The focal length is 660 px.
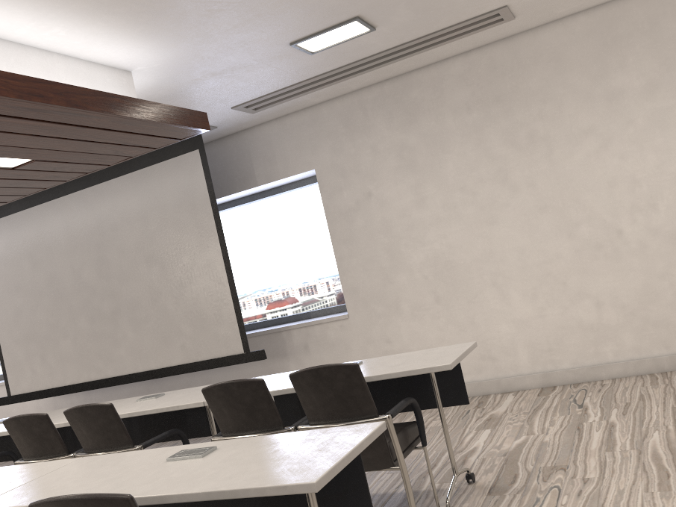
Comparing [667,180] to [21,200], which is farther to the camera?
[21,200]

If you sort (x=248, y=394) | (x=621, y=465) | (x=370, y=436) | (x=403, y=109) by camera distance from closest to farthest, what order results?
(x=370, y=436), (x=248, y=394), (x=621, y=465), (x=403, y=109)

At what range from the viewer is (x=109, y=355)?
673 centimetres

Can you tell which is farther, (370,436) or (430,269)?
(430,269)

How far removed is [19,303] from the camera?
721 cm

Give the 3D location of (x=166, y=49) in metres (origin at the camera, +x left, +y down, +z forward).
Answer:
(1.07, -1.27, 4.11)

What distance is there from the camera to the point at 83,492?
238 centimetres

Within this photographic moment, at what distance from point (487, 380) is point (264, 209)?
9.60 feet

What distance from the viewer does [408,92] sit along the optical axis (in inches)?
232

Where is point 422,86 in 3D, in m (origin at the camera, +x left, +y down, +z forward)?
(-0.75, -1.48, 5.84)

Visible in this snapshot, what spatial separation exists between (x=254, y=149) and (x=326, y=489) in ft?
15.1

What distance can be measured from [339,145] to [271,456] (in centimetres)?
430

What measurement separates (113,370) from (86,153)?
10.1 ft

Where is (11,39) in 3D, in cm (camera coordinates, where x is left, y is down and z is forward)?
(173, -113, 349)

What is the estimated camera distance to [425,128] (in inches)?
231

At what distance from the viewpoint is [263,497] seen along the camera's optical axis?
2621mm

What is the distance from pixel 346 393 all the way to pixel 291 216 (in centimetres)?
403

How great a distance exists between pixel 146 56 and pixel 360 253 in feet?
9.14

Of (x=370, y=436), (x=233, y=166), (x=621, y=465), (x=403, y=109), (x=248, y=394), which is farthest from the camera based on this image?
(x=233, y=166)

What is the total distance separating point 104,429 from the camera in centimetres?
373

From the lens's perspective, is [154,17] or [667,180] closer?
[154,17]

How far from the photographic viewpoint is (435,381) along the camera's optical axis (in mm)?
3585

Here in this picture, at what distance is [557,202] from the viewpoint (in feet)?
17.9
